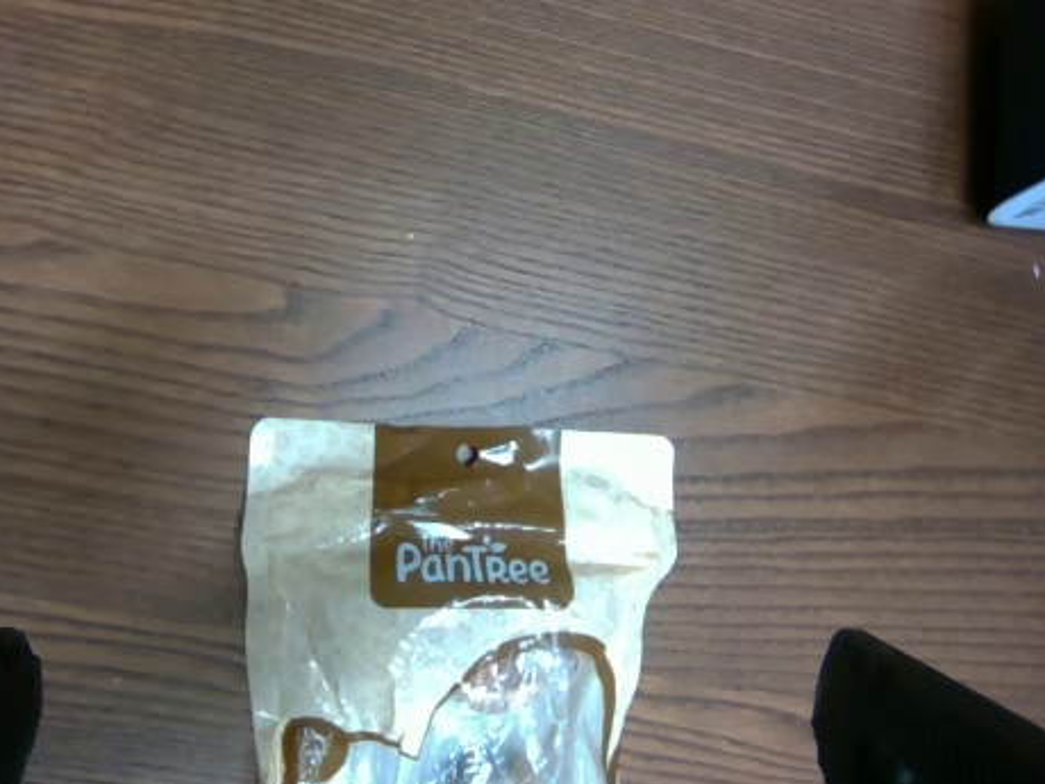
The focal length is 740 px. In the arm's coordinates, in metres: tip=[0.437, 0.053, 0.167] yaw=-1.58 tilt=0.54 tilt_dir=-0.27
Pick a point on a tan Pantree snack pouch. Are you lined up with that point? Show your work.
Tan Pantree snack pouch: at (462, 548)
Where the gripper would land: (340, 541)
Error right in the image ≈ 0.041 m
Error up in the image ≈ -0.003 m
Image right, in the arm's axes = (cos(yaw), sin(yaw)) = (cos(-1.58), sin(-1.58)) = (-0.009, -1.000)
Image up, in the arm's axes = (-sin(yaw), cos(yaw)) = (1.000, -0.009)
Move = error right · image right + error up · image up = 0.041 · (-0.009, -1.000) + (-0.003) · (1.000, -0.009) = (-0.003, -0.041) m
Goal = tip + move = (0.437, 0.053) + (-0.003, -0.041) = (0.434, 0.012) m
Length of the move = √((-0.003)² + (-0.041)²) = 0.041 m
Lined up (within 0.02 m)? 0.041 ≥ 0.02, so no
